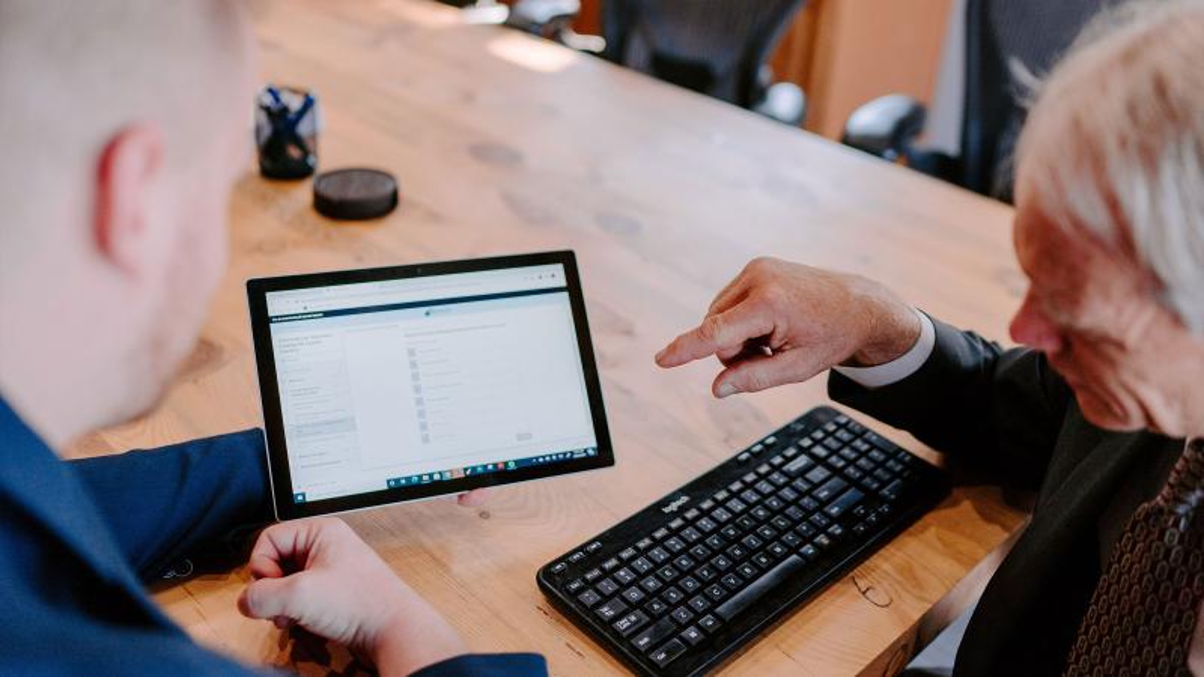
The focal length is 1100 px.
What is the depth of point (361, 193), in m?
1.491
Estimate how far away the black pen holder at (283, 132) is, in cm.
157.0
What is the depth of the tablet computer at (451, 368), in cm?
95.7
